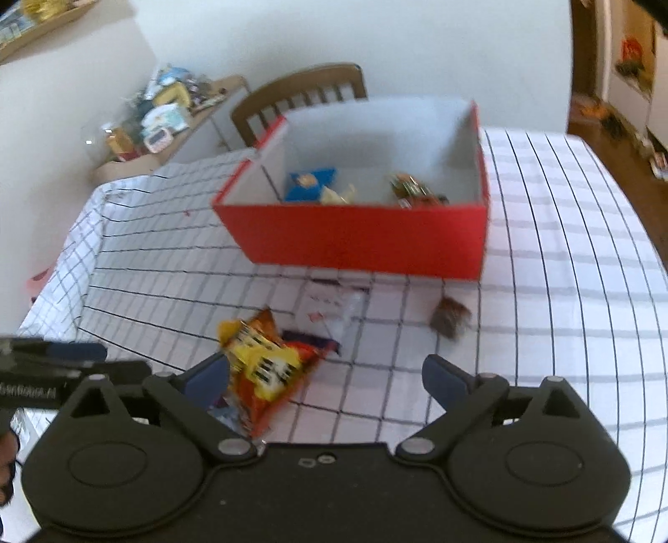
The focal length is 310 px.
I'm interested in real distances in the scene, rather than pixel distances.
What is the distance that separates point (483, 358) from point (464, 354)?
0.019 meters

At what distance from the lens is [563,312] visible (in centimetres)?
24.4

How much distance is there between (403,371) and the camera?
0.874 feet

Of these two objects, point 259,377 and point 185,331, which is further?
point 185,331

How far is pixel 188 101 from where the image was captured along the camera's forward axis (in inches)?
37.45

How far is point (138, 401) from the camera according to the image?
0.239 ft

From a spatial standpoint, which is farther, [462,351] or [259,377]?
[462,351]

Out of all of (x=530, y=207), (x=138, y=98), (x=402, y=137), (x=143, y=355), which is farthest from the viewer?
(x=138, y=98)

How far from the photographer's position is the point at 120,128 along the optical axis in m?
0.678

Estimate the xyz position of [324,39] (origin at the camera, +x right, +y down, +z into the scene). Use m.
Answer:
(-0.013, -0.880, 0.861)

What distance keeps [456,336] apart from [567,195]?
278 millimetres

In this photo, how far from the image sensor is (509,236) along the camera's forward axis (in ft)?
1.032

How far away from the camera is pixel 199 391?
0.314ft

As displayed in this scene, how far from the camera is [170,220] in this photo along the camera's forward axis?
1.806 feet

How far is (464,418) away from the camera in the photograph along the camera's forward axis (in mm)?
65

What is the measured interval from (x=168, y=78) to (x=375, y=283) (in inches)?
46.00

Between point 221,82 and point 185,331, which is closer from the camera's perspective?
point 185,331

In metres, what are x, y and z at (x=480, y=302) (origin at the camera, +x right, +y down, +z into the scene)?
(0.151, 0.017, 0.282)

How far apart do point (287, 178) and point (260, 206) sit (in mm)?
183

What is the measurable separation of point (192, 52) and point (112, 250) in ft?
3.148

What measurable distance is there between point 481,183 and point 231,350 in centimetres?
26.1

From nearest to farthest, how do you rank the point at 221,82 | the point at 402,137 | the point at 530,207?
the point at 530,207
the point at 402,137
the point at 221,82

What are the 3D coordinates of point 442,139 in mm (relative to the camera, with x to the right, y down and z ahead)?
(158, -201, 375)
